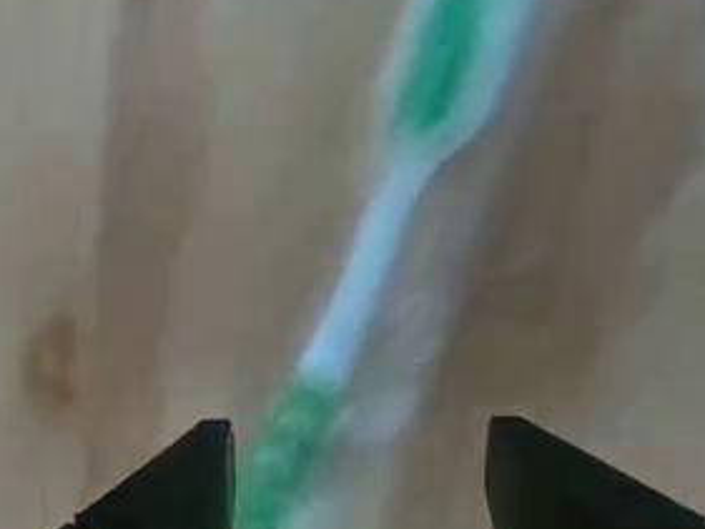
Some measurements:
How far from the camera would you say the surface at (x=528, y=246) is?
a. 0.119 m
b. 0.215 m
a
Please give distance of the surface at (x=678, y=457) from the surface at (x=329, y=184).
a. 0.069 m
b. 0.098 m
a
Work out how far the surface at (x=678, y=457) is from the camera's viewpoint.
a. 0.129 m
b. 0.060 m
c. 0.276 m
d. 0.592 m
a
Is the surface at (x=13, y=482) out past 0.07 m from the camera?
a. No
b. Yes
b
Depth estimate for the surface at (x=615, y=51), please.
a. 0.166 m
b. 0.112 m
b
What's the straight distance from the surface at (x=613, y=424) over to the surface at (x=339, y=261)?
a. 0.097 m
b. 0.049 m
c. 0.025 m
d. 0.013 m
b
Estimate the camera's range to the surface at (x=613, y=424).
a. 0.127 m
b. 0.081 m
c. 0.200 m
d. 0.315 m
a
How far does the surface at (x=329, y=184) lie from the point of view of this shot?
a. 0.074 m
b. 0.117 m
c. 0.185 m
b
